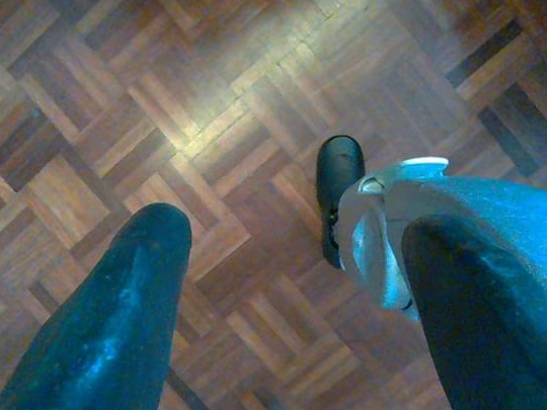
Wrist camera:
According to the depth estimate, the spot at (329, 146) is 61.8 centimeters from the camera.
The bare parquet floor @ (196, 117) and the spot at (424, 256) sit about 58.3 centimeters from each other.
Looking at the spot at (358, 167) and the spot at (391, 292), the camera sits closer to the spot at (391, 292).
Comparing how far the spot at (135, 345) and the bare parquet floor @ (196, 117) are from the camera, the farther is the bare parquet floor @ (196, 117).
